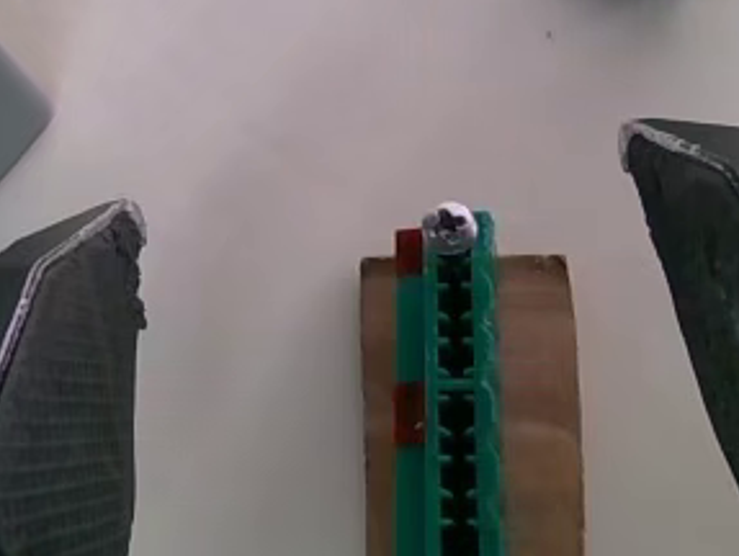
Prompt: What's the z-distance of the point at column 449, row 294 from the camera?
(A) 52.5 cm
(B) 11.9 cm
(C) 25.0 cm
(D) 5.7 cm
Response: (B)

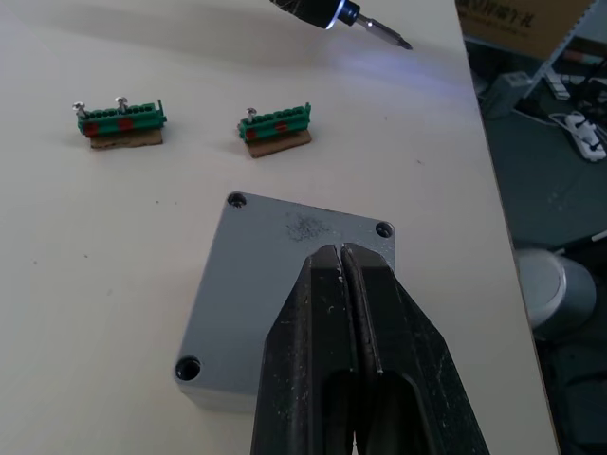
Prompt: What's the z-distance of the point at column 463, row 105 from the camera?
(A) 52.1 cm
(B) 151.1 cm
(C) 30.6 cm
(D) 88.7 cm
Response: (C)

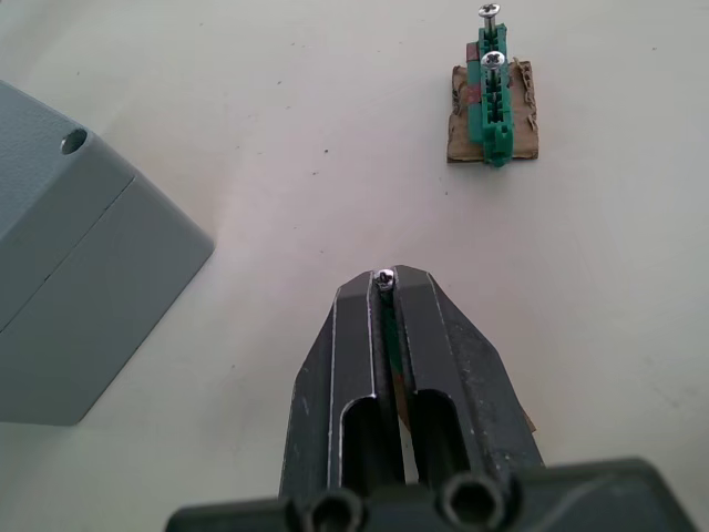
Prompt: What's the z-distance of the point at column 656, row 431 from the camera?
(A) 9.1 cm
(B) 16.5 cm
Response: (A)

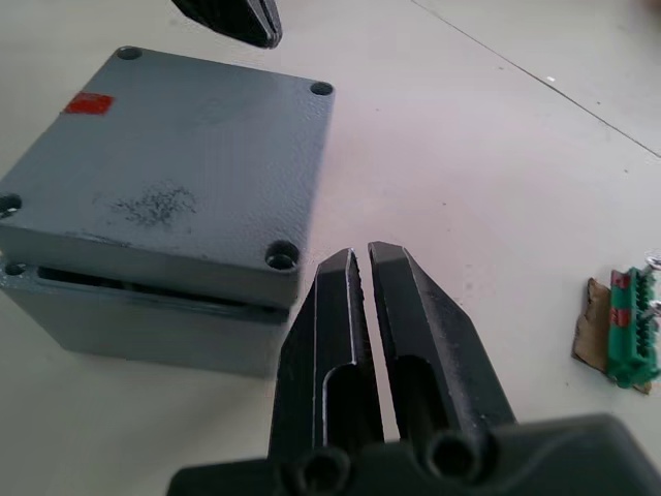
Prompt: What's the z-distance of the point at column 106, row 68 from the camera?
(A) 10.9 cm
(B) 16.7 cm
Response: (A)

